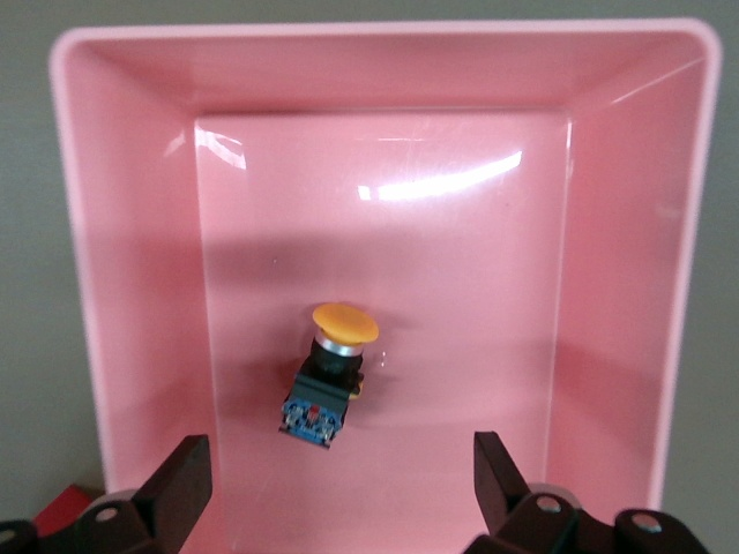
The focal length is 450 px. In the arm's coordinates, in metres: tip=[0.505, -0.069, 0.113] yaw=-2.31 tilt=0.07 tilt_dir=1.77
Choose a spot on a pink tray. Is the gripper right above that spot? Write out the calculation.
Pink tray: pixel (381, 184)
Where the gripper would land: (358, 356)
Offset right in the picture ≈ 0.014 m
Offset up in the picture ≈ 0.097 m
Picture right, in the arm's axes = (cos(yaw), sin(yaw)) = (cos(-2.31), sin(-2.31)) = (-0.674, -0.739)
Picture up, in the arm's axes = (-sin(yaw), cos(yaw)) = (0.739, -0.674)
Move = offset right × picture right + offset up × picture up = 0.014 × (-0.674, -0.739) + 0.097 × (0.739, -0.674) = (0.062, -0.076) m
New position = tip + move = (0.505, -0.069) + (0.062, -0.076) = (0.567, -0.145) m
Length of the move = √(0.062² + (-0.076)²) = 0.098 m
Lined up (within 0.02 m)? 0.098 ≥ 0.02, so no
